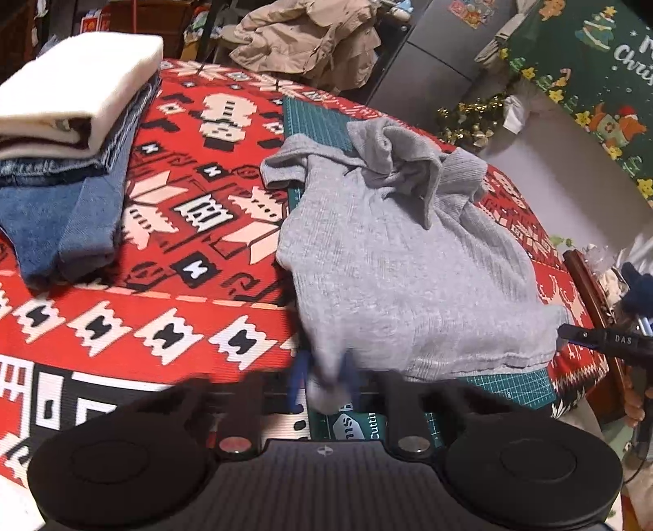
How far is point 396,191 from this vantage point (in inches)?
12.31

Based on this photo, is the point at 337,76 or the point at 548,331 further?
the point at 337,76

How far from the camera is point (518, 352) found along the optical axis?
0.795 ft

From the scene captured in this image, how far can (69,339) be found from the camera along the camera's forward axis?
0.396 ft

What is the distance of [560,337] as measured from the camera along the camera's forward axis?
28.0 centimetres

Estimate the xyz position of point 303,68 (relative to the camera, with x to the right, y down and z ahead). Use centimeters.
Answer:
(-7.5, -71.6, 81.3)

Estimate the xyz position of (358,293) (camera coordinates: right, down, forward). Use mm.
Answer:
(21, 6, 202)

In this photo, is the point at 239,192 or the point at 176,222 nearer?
the point at 176,222

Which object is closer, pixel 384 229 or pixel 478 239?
pixel 384 229

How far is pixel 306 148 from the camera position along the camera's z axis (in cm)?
25.8

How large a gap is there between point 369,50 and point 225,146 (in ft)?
3.502

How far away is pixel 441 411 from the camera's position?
0.080 m

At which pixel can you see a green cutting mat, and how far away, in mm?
[314,118], 371 mm

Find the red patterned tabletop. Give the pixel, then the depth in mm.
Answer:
(171, 294), 166 mm

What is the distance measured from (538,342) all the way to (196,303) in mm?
316

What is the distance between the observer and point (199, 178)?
0.743 ft

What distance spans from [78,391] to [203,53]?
1.678 metres

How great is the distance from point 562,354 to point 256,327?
0.400m

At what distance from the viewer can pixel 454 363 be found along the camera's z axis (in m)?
0.206
